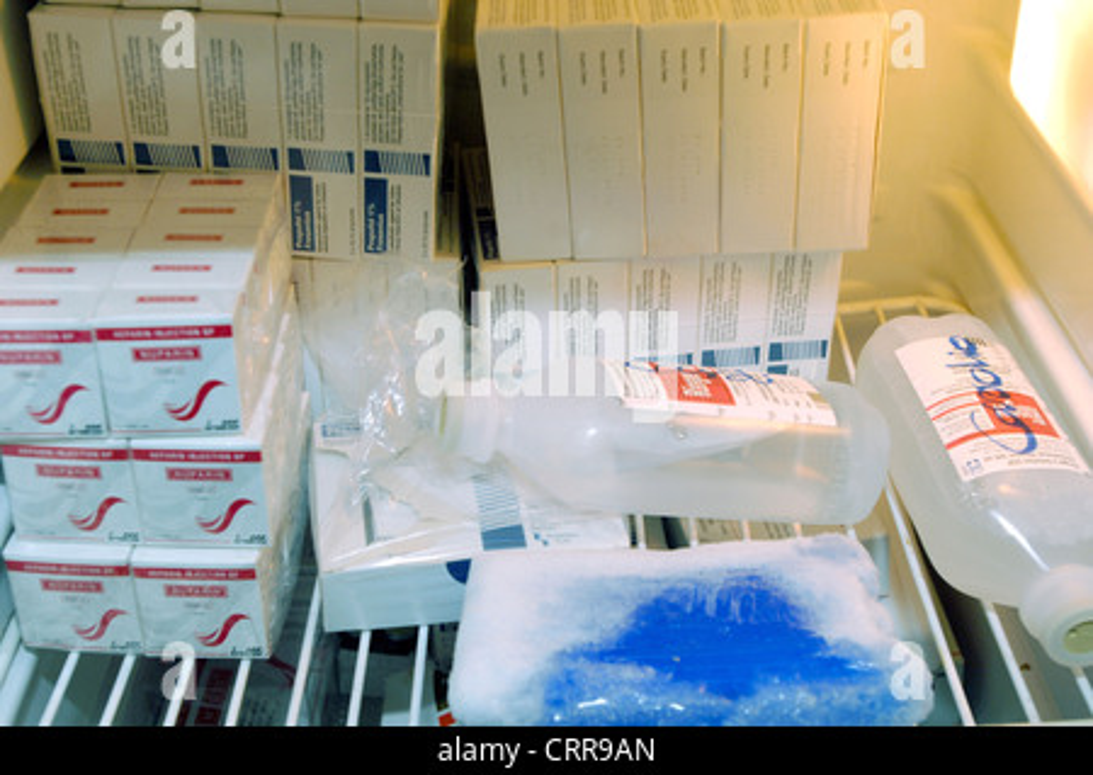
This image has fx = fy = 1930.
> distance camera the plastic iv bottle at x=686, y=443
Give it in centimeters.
Around 85.8 centimeters
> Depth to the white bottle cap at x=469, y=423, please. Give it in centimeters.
Around 83.4 centimeters
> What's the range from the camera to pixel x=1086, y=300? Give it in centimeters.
Around 88.8 centimeters
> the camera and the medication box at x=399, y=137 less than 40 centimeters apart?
Nope
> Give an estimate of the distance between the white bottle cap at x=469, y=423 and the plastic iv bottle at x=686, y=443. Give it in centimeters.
Around 9.9 centimeters
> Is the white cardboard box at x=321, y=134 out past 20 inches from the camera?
Yep
